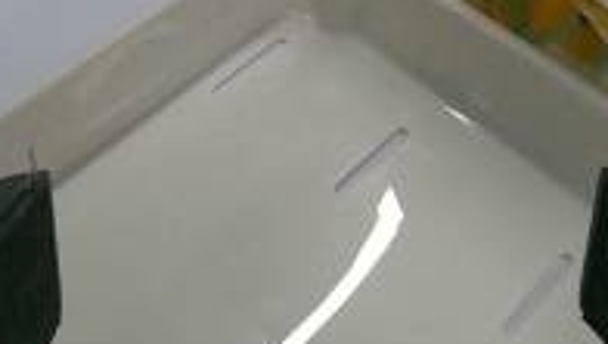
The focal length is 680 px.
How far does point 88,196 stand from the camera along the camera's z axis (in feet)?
0.669

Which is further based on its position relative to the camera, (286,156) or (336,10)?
(336,10)

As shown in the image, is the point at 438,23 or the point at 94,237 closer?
the point at 94,237

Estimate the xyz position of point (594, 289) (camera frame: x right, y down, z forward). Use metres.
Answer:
(0.041, 0.017, 0.098)

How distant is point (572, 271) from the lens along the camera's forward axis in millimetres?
207

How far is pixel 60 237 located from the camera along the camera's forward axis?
19.6 cm

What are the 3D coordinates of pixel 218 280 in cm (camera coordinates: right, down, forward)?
(-2.5, 3.1, 19.4)

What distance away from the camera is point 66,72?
18.6cm

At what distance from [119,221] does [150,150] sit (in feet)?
0.088

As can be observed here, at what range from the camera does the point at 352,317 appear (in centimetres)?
19.2

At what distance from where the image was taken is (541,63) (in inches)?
7.96

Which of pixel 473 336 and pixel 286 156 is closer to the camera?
pixel 473 336

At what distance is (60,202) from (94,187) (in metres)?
0.011

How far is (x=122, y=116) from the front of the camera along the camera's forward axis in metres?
0.214

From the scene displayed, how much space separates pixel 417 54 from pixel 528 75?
4.0 cm

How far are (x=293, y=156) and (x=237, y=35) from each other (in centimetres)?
5.1

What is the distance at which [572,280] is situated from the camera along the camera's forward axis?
20.5 centimetres

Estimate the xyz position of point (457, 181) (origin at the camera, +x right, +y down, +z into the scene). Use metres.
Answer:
(0.048, 0.003, 0.220)

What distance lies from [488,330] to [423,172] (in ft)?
0.175

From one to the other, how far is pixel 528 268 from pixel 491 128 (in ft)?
0.160

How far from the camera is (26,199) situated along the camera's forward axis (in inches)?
3.29

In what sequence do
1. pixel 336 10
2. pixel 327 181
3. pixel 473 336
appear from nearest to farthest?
1. pixel 473 336
2. pixel 327 181
3. pixel 336 10

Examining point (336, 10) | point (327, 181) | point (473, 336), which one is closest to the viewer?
point (473, 336)
